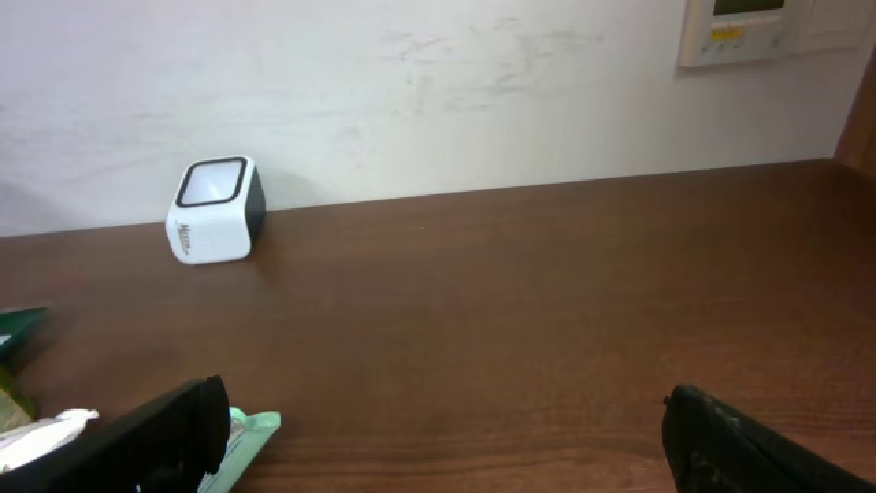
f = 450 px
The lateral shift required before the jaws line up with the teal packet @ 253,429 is 12 centimetres left.
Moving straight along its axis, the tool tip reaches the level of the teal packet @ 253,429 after 14 centimetres.
